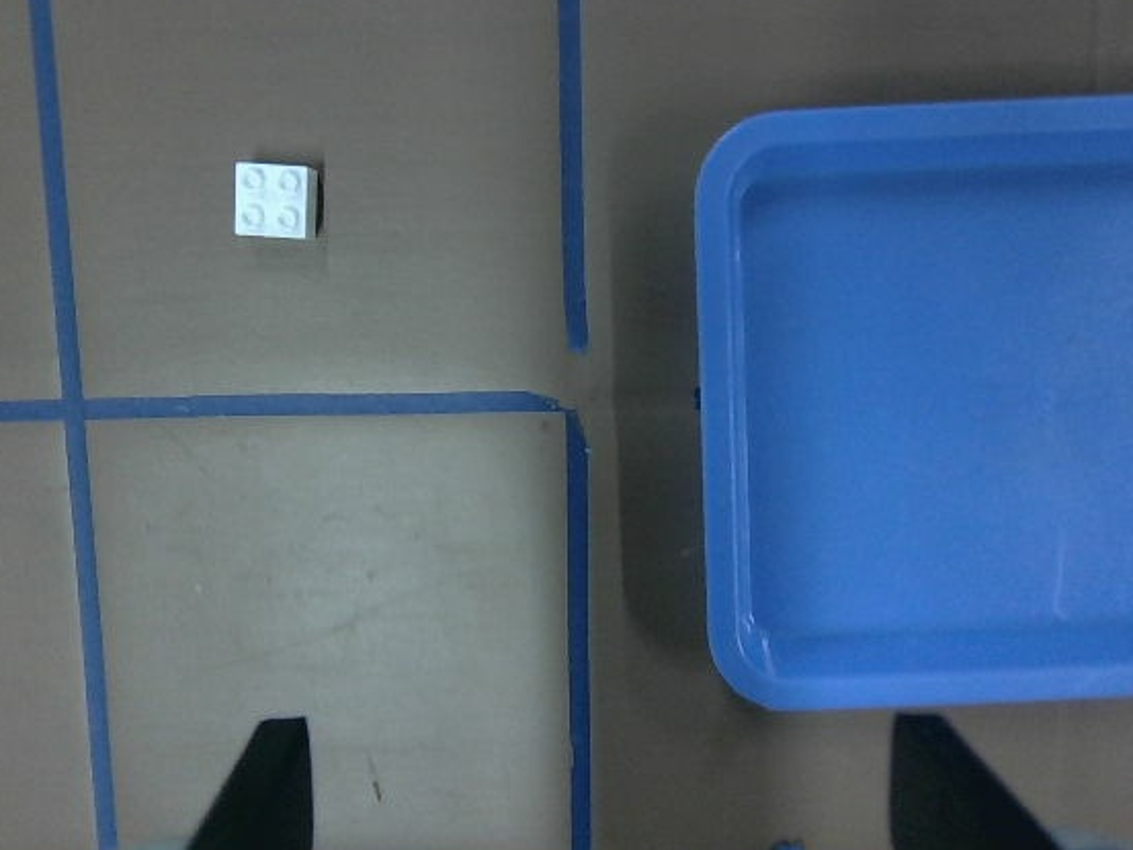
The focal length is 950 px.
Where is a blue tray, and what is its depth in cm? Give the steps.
Position in the image: (943, 283)
Endpoints: (936, 104), (957, 702)
Size in the image = sqrt((957 - 936)**2 + (702 - 104)**2) = 598 px
Actual size ~ 26.6 cm
Depth = focal length * actual size / size in the image = 950 * 26.6 / 598 = 42.3 cm
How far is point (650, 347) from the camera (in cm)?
44.6
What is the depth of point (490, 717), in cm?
47.1
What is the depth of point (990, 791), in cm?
12.0
